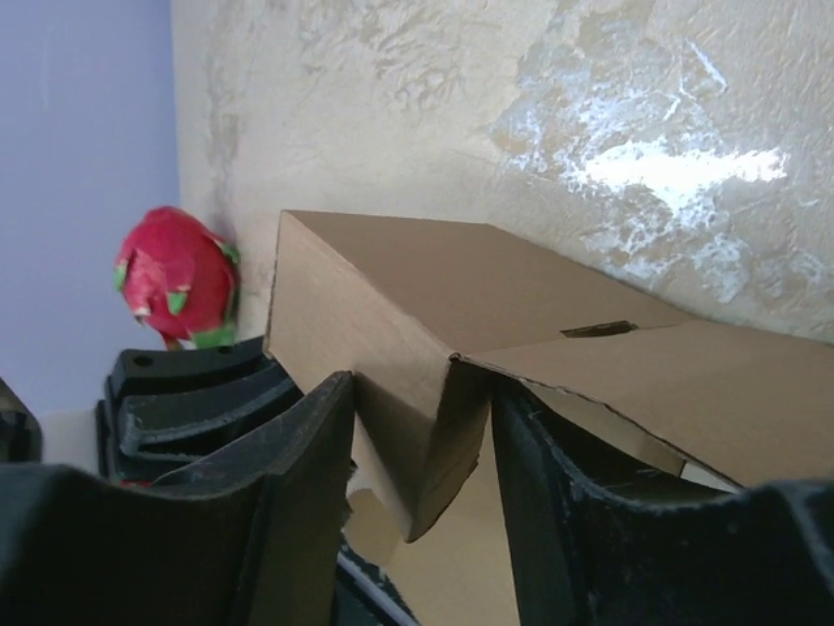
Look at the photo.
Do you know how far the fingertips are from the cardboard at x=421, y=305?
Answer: ~2.9 centimeters
